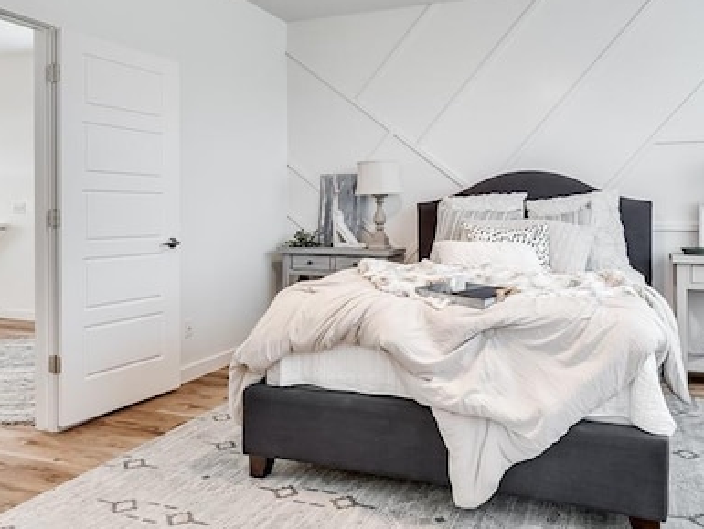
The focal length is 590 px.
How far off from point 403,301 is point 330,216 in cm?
267

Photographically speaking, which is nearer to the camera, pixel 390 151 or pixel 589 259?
pixel 589 259

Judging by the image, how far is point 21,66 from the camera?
6474mm

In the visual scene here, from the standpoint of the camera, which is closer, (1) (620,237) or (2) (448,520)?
(2) (448,520)

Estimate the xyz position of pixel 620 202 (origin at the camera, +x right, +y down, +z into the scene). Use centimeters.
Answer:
(182, -42, 374)

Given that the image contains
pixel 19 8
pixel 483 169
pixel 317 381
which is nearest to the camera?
pixel 317 381

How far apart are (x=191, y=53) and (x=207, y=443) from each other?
2499 mm

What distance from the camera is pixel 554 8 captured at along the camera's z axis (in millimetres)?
3975

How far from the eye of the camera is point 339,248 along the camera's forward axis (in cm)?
451

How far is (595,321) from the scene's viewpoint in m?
1.88

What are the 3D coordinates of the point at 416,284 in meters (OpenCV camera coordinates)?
(0.29, 0.09, 2.62)

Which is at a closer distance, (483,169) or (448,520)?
(448,520)

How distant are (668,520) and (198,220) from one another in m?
3.27

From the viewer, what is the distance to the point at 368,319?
221 cm

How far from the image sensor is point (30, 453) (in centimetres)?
300

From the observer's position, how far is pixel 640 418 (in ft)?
5.89

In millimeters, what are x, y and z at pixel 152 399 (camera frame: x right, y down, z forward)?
(-1162, 795, 3774)

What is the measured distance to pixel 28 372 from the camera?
4.47 metres

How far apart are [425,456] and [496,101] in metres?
2.94

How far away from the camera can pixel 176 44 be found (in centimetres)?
387

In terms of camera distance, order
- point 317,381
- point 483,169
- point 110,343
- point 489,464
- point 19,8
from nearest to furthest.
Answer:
point 489,464
point 317,381
point 19,8
point 110,343
point 483,169

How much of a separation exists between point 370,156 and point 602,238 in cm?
202

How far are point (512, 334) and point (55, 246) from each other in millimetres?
2408
